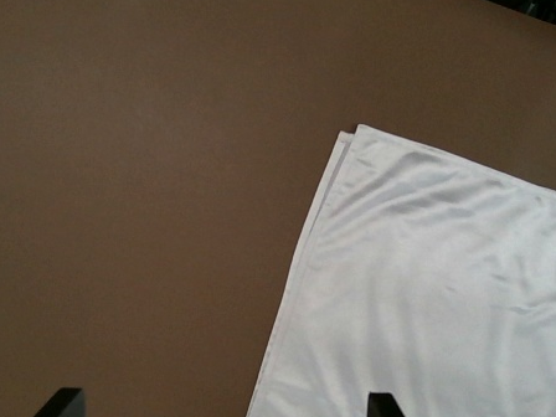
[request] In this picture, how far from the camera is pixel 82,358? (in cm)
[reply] Approximately 60 centimetres
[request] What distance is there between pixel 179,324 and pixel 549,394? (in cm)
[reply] Approximately 48 centimetres
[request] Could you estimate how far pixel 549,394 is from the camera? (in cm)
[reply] Approximately 61 centimetres
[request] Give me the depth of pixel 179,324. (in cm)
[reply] Approximately 60 centimetres
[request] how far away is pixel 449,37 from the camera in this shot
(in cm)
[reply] Approximately 60 centimetres
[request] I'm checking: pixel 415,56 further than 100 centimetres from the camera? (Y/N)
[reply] N
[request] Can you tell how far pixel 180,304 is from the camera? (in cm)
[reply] Approximately 60 centimetres
